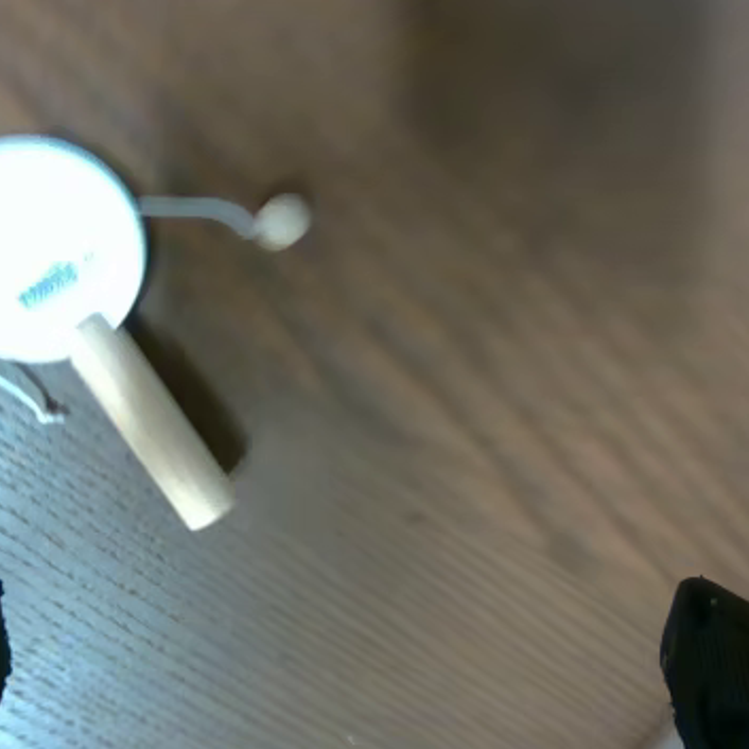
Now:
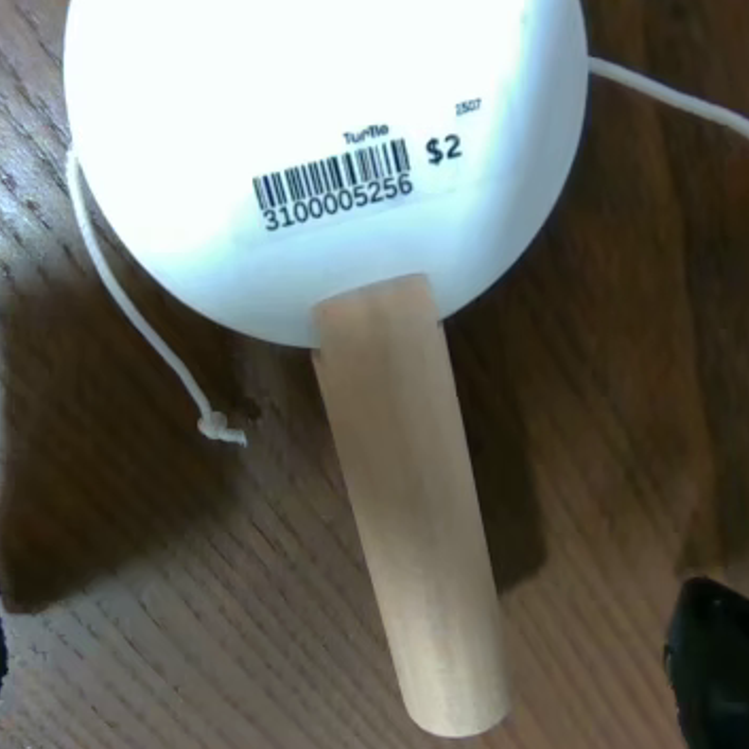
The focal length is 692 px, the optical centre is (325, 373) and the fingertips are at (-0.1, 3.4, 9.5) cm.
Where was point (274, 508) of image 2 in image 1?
[95, 455]
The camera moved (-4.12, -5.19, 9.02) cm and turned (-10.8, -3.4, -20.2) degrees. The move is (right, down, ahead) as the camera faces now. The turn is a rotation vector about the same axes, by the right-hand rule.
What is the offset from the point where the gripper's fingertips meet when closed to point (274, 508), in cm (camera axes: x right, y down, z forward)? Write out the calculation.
In image 1: (95, 455)
Lens distortion: small
With the camera's turn undone = (95, 455) rotated by (10.8, 3.4, 20.2) degrees = (147, 250)
Shift in y = 250 - 508 = -258 px
Pixels from centre = 250 - 373 = -123 px
Depth = (focal length * move down - pixels from centre * move ahead) / shift = (692 * (-5.19) - (-123) * 9.02) / (-258) = (-3591.48 - (-1109.46)) / (-258) = -2482.02 / (-258) = 9.6 cm
Right of the camera = (x - centre x) * depth / focal length = (274 - 325) * 9.6 / 692 = -0.7 cm
Down from the camera = (y - centre y) * depth / focal length = (508 - 373) * 9.6 / 692 = 1.9 cm
From the fingertips = (right, down, depth) - fingertips = (-0.7, 1.9, 9.6) - (-0.1, 3.4, 9.5) = (-0.6, -1.5, 0.1) cm
Between the fingers? maybe
